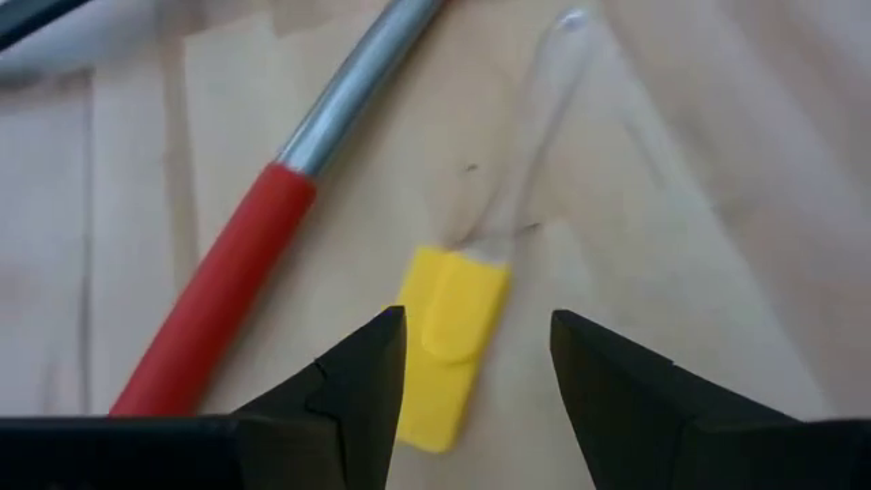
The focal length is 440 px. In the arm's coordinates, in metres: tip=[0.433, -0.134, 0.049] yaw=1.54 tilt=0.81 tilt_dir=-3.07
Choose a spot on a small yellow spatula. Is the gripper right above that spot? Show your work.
Small yellow spatula: pixel (449, 346)
Going straight down, the gripper lands at: (483, 354)
Gap right in the image ≈ -0.010 m
Gap up in the image ≈ 0.003 m
Image right, in the arm's axes = (cos(yaw), sin(yaw)) = (cos(1.54), sin(1.54)) = (0.031, 1.000)
Image up, in the arm's axes = (-sin(yaw), cos(yaw)) = (-1.000, 0.031)
Move = gap right · image right + gap up · image up = -0.010 · (0.031, 1.000) + 0.003 · (-1.000, 0.031) = (-0.003, -0.010) m
Goal = tip + move = (0.433, -0.134) + (-0.003, -0.010) = (0.430, -0.144) m
Length of the move = √((-0.003)² + (-0.010)²) = 0.010 m
Lined up (within 0.02 m)? 0.010 < 0.02, so yes
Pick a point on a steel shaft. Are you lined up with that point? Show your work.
Steel shaft: pixel (353, 89)
Going straight down, the gripper lands at: (483, 354)
Gap right in the image ≈ -0.044 m
Gap up in the image ≈ 0.099 m
Image right, in the arm's axes = (cos(yaw), sin(yaw)) = (cos(1.54), sin(1.54)) = (0.031, 1.000)
Image up, in the arm's axes = (-sin(yaw), cos(yaw)) = (-1.000, 0.031)
Move = gap right · image right + gap up · image up = -0.044 · (0.031, 1.000) + 0.099 · (-1.000, 0.031) = (-0.100, -0.041) m
Goal = tip + move = (0.433, -0.134) + (-0.100, -0.041) = (0.333, -0.175) m
Length of the move = √((-0.100)² + (-0.041)²) = 0.108 m
Lined up (within 0.02 m)? 0.108 ≥ 0.02, so no
